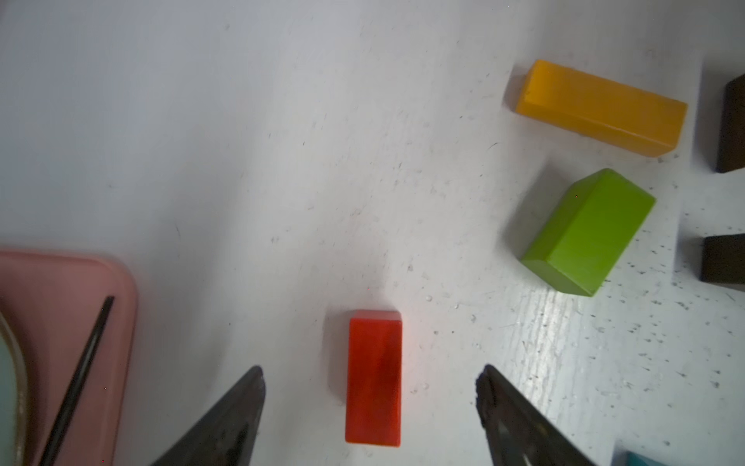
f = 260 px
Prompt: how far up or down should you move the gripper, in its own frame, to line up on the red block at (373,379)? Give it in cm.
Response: For the arm to point straight at the red block at (373,379), its up/down shift in the gripper frame is 4 centimeters down.

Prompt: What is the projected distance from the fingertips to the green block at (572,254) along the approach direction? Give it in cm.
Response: Still 6 centimeters.

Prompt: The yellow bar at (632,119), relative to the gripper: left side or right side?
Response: Confirmed: right.

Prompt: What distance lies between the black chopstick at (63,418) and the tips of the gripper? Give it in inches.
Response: The fingertips are 9 inches from the black chopstick at (63,418).

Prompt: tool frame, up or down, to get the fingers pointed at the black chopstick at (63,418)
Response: For pointing at the black chopstick at (63,418), the required vertical shift in the end effector's frame is down.

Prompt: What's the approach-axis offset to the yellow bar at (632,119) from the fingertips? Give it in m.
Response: Roughly 0.11 meters ahead of the tips.

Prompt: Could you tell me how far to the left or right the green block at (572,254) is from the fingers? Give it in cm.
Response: Roughly 11 centimeters to the right for the green block at (572,254).

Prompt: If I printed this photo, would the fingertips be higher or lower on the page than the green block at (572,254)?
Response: In the photo, the fingertips appear lower than the green block at (572,254).

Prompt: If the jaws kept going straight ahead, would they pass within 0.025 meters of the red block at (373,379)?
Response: No.

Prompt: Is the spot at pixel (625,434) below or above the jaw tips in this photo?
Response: The spot at pixel (625,434) appears below the jaw tips in the photo.

